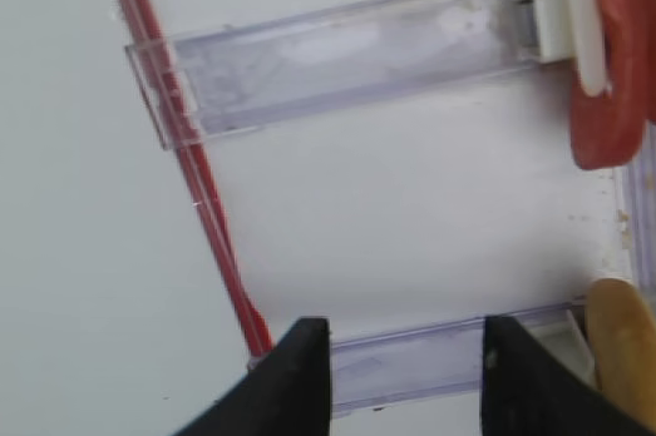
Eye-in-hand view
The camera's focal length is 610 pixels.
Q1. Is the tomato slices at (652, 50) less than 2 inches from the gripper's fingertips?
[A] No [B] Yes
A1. [A]

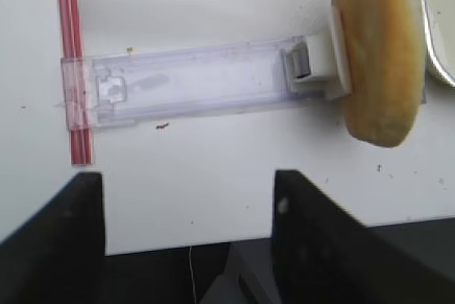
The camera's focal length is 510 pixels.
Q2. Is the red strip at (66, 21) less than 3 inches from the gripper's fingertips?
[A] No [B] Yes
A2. [A]

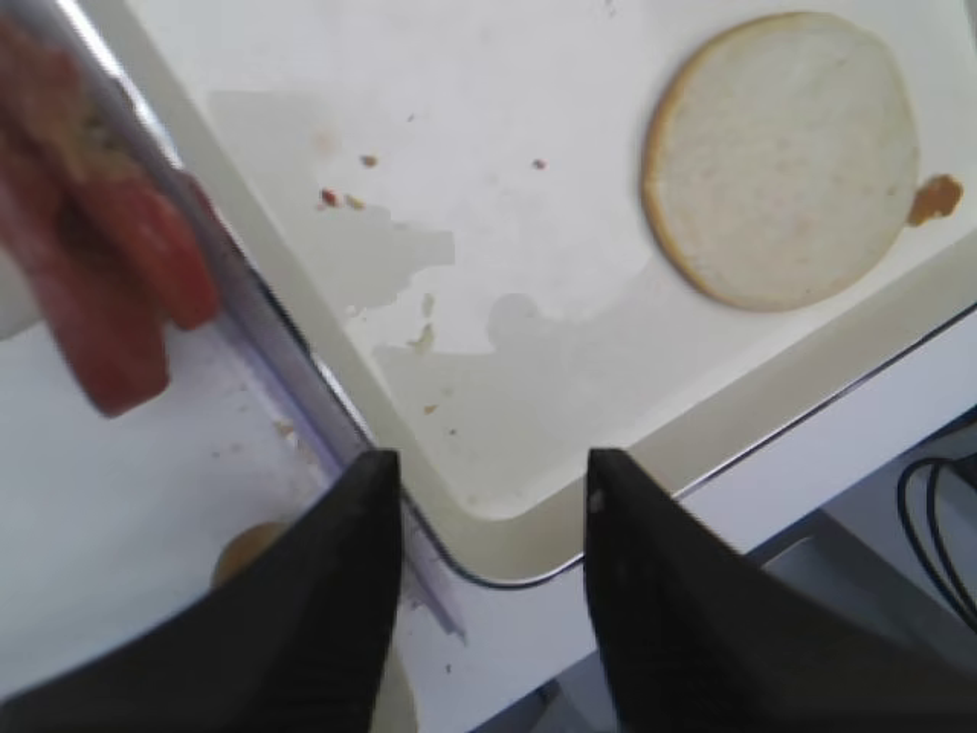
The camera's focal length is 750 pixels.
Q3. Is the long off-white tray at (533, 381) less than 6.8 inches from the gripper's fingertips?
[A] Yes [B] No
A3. [A]

